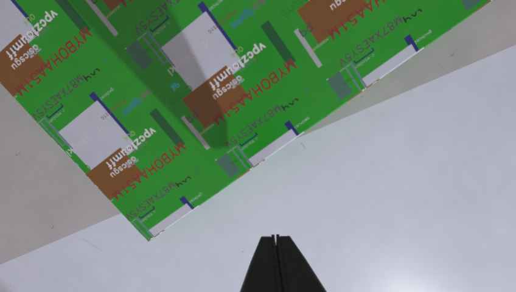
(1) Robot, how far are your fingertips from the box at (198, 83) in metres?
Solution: Roughly 0.088 m
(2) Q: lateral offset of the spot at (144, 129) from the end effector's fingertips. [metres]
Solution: Left 0.067 m
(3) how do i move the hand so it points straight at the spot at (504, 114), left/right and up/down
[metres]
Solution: Right 0.138 m and up 0.051 m
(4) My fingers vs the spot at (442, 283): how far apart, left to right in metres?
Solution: Right 0.119 m
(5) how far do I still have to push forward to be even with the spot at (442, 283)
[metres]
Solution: Roughly 0.052 m
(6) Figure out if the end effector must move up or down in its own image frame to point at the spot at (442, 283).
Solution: Down
